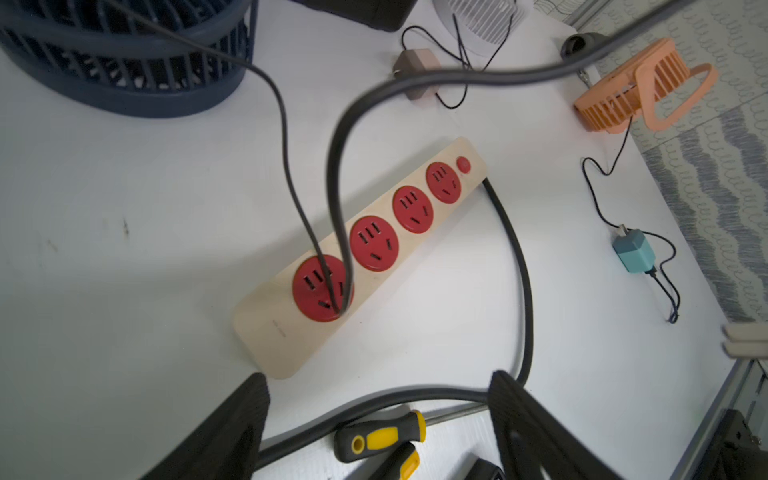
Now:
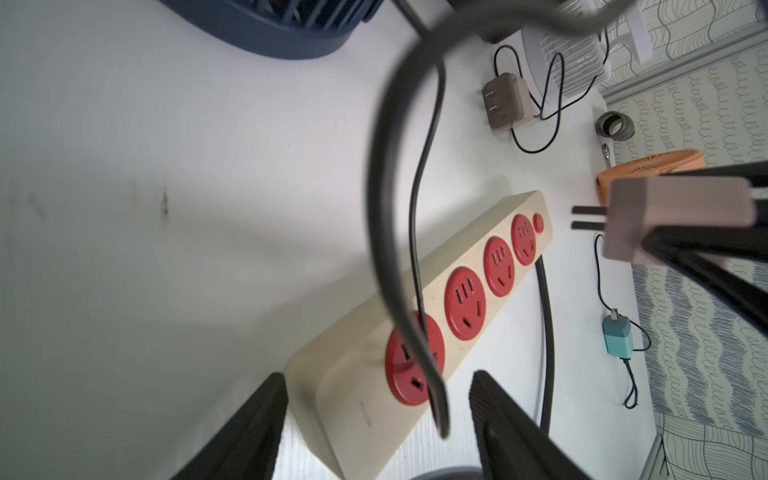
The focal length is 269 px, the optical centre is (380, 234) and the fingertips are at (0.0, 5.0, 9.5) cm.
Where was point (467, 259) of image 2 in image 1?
[371, 209]
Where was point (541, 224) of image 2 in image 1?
[467, 165]
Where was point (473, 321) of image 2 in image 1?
[384, 255]
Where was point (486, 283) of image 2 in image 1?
[398, 224]
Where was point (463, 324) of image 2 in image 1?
[371, 258]
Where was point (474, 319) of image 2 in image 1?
[385, 253]
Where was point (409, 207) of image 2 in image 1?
[331, 184]
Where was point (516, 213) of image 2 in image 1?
[431, 161]
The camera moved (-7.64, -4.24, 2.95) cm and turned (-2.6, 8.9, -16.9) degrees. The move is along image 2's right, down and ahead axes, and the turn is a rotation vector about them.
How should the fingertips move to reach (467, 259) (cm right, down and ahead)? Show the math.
Match in image 1: (371, 209)
Lens distortion: small
Corrected for the turn = (371, 209) rotated by (2.6, -8.9, 16.9) degrees = (339, 189)
Disparity in x = 339 - 467 = -128 px
Pixels from centre = 339 - 380 = -41 px
Depth = (focal length · move right - pixels from centre · move ahead) / disparity = (269 · (-7.64) - (-41) · 2.95) / (-128) = (-2055.16 - (-120.95)) / (-128) = -1934.21 / (-128) = 15.1 cm
Right of the camera = (x - centre x) · depth / focal length = (467 - 380) · 15.1 / 269 = 4.9 cm
Down from the camera = (y - centre y) · depth / focal length = (259 - 234) · 15.1 / 269 = 1.4 cm
Offset = (right, down, depth) - fingertips = (4.9, 1.4, 15.1) - (0.0, 5.0, 9.5) = (4.9, -3.6, 5.6) cm
Would the fingertips close on that exact spot? no
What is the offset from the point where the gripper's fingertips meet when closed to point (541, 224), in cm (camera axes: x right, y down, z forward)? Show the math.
Match in image 1: (467, 165)
Lens distortion: small
Corrected for the turn = (467, 165) rotated by (2.6, -8.9, 16.9) degrees = (441, 177)
Disparity in x = 441 - 541 = -100 px
Pixels from centre = 441 - 380 = 61 px
Depth = (focal length · move right - pixels from centre · move ahead) / disparity = (269 · (-7.64) - 61 · 2.95) / (-100) = (-2055.16 - 179.95) / (-100) = -2235.11 / (-100) = 22.4 cm
Right of the camera = (x - centre x) · depth / focal length = (541 - 380) · 22.4 / 269 = 13.4 cm
Down from the camera = (y - centre y) · depth / focal length = (224 - 234) · 22.4 / 269 = -0.8 cm
Offset = (right, down, depth) - fingertips = (13.4, -0.8, 22.4) - (0.0, 5.0, 9.5) = (13.4, -5.8, 12.9) cm
Would the fingertips close on that exact spot? no
